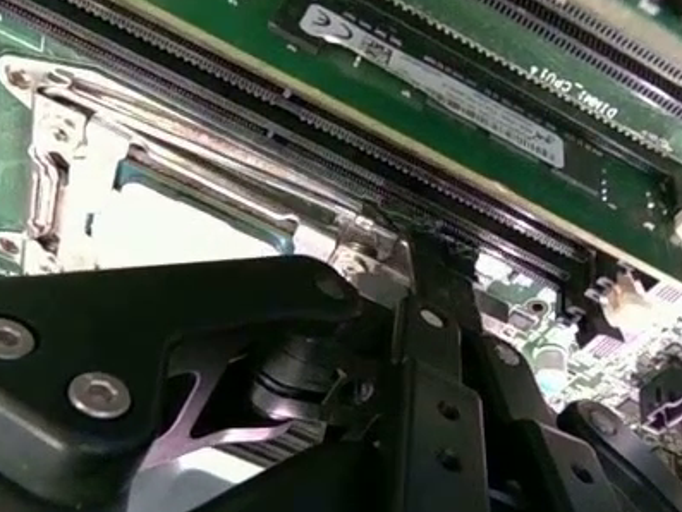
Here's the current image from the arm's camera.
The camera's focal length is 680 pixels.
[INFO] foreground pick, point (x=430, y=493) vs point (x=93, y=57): point (x=430, y=493)
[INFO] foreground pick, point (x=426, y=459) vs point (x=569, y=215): point (x=426, y=459)
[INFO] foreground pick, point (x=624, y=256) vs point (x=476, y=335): point (x=624, y=256)
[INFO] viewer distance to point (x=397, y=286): 0.137m
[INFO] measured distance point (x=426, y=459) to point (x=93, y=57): 0.106m
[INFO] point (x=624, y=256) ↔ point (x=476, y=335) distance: 0.032m
